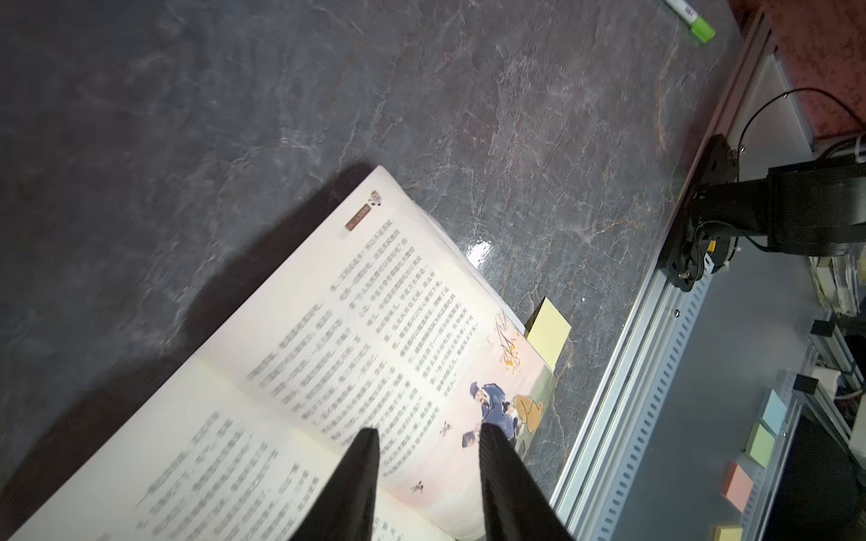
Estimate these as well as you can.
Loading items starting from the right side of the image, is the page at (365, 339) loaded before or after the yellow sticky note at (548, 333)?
after
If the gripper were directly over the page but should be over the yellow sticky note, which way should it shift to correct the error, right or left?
right
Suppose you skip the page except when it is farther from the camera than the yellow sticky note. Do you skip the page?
yes
